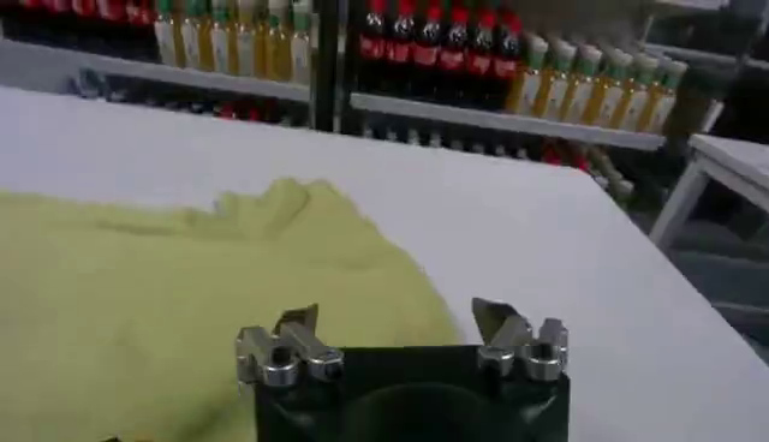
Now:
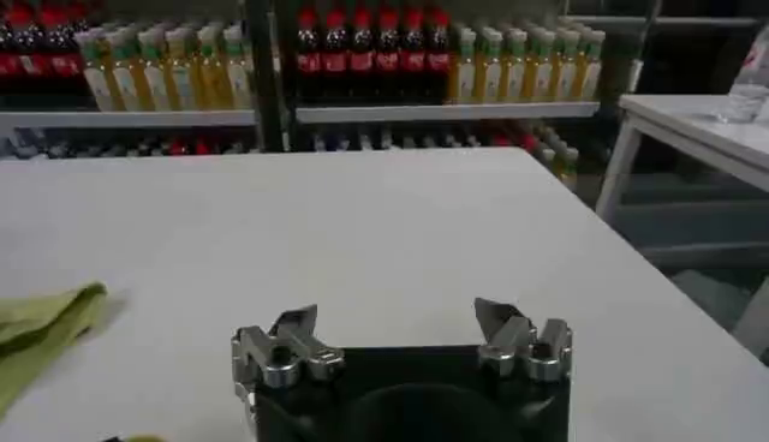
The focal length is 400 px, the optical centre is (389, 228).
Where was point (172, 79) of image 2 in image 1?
[236, 44]
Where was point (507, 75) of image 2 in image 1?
[573, 93]
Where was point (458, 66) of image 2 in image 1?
[524, 76]
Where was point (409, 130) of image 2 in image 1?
[459, 133]
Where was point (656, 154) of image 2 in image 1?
[710, 202]
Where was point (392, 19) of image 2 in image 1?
[463, 17]
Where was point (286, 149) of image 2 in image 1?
[335, 130]
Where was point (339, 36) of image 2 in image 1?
[407, 26]
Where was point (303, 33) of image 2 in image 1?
[372, 17]
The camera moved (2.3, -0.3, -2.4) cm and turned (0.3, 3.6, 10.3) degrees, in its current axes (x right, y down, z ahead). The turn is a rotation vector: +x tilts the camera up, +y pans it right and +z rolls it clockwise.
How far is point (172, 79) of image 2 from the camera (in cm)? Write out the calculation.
In image 1: (236, 44)
Lens distortion: small
Corrected for the turn = (236, 44) rotated by (-0.3, -3.6, -10.3) degrees = (175, 75)
Parallax in y = 75 - 79 = -4 px, too small to triangulate
Estimated depth ≈ 106.7 cm
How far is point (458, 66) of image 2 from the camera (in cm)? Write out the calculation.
In image 1: (524, 76)
Lens distortion: small
Corrected for the turn = (524, 76) rotated by (-0.3, -3.6, -10.3) degrees = (468, 62)
Parallax in x = 468 - 458 = 10 px
Pixels from centre = 468 - 389 = 79 px
Depth = (focal length * move right - pixels from centre * move ahead) / parallax = (400 * 2.3 - 79 * (-2.4)) / 10 = (920 - (-189.6)) / 10 = 1109.6 / 10 = 111.0 cm
